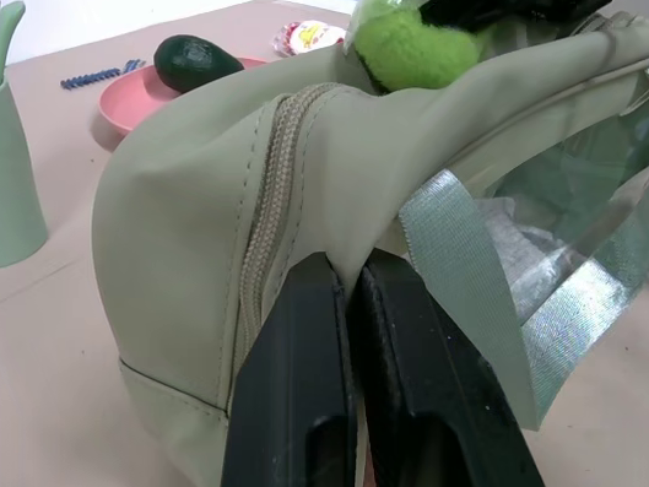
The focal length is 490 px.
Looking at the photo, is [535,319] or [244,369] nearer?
[244,369]

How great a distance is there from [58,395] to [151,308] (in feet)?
0.428

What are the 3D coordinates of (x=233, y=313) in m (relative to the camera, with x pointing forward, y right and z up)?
(0.121, -0.023, -0.018)

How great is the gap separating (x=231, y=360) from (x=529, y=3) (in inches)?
6.42

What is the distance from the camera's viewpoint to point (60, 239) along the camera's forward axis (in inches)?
12.40

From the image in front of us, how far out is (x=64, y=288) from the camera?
281 mm

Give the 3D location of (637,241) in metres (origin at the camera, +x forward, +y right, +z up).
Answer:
(0.184, 0.116, 0.001)

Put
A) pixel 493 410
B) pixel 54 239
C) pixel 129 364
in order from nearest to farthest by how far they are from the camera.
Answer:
pixel 493 410 → pixel 129 364 → pixel 54 239

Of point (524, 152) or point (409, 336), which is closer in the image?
point (409, 336)

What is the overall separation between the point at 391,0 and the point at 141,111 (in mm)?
368

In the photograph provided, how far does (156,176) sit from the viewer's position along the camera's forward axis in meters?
0.121

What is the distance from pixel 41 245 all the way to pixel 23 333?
0.248 feet

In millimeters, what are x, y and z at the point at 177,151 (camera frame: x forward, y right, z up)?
(123, -38, 24)

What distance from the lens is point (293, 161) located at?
10.9 centimetres

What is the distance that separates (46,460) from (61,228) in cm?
17.2

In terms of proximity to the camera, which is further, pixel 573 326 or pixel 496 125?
pixel 573 326

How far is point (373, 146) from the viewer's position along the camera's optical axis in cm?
10.2

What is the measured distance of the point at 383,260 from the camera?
9.0 centimetres

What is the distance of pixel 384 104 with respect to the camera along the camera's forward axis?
0.113 meters

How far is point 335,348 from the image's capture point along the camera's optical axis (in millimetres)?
65

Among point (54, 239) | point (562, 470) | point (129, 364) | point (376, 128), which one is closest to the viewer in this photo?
point (376, 128)

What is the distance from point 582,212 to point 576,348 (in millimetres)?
55

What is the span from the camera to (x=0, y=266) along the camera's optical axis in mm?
291
